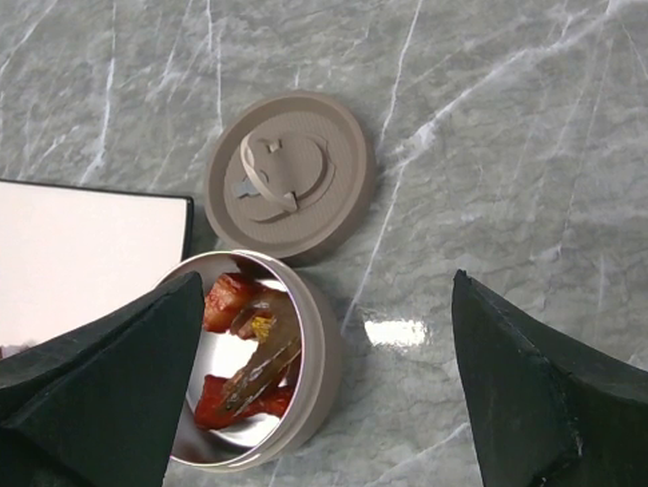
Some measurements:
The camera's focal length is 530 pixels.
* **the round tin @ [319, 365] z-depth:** 0.27 metres.
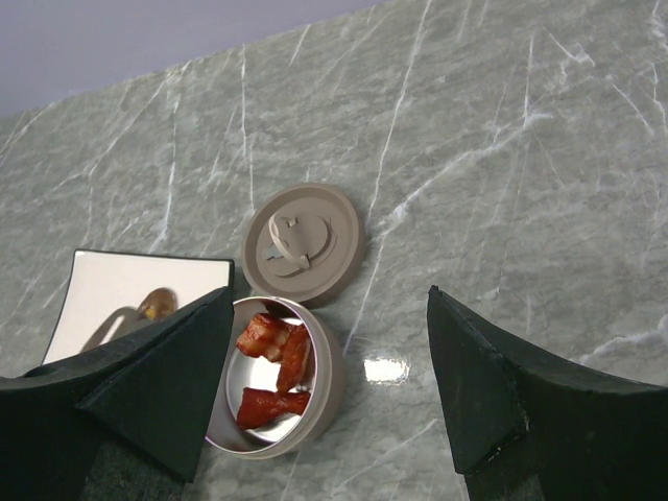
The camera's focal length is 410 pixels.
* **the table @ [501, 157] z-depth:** 0.34 metres.
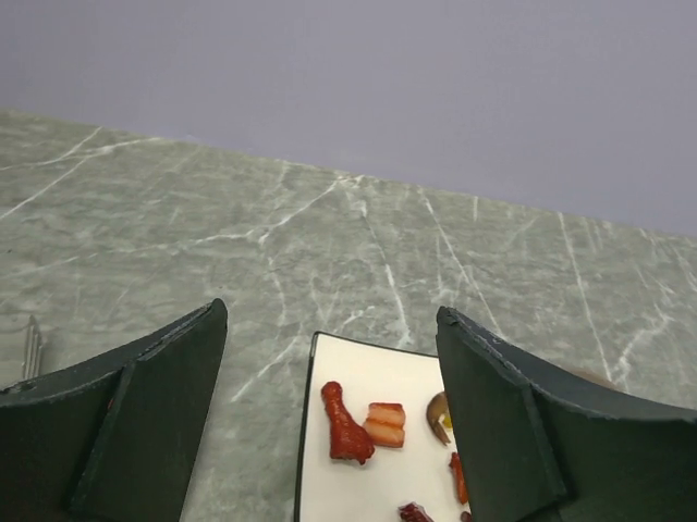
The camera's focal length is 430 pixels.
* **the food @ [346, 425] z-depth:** 0.31 metres.
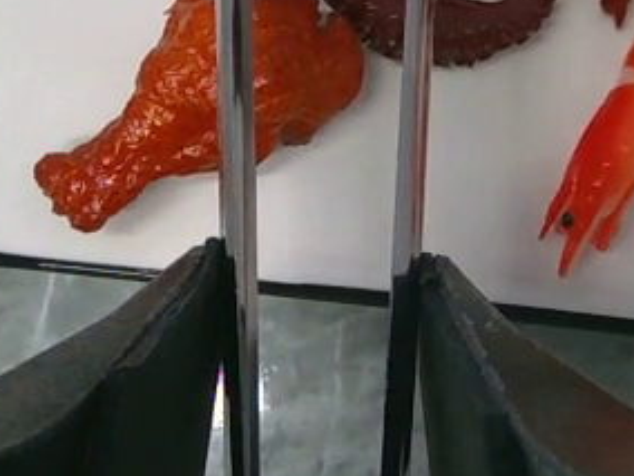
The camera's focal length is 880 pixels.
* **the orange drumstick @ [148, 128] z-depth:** 0.18 metres.
